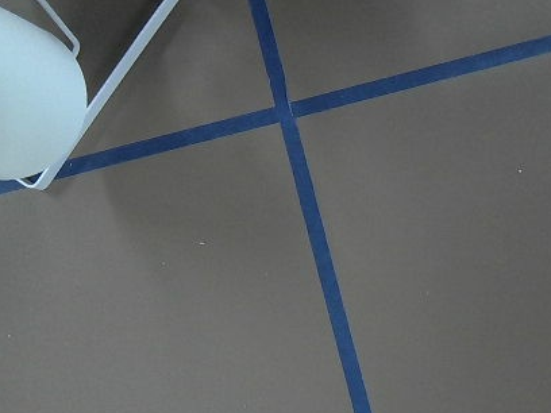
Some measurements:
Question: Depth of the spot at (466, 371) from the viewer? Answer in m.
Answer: Maybe 0.361 meters.

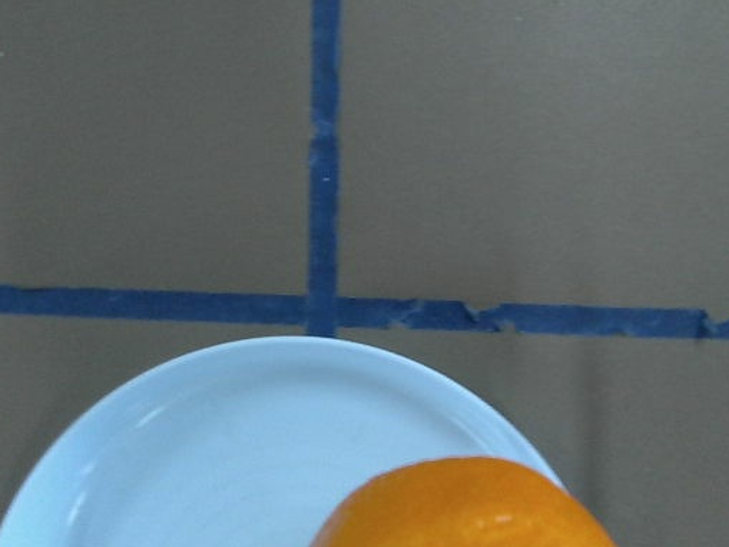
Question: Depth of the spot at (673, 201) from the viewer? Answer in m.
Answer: Maybe 0.215 meters.

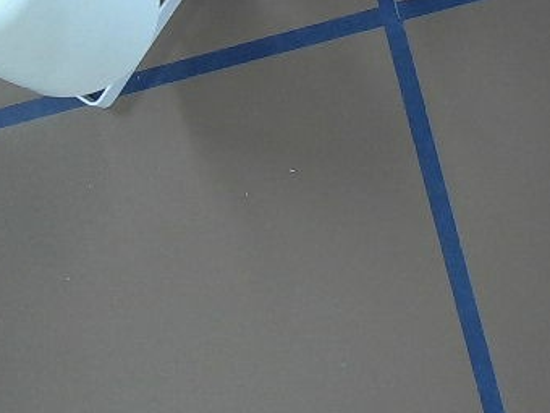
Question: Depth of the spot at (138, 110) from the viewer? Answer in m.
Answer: Maybe 0.390 meters.

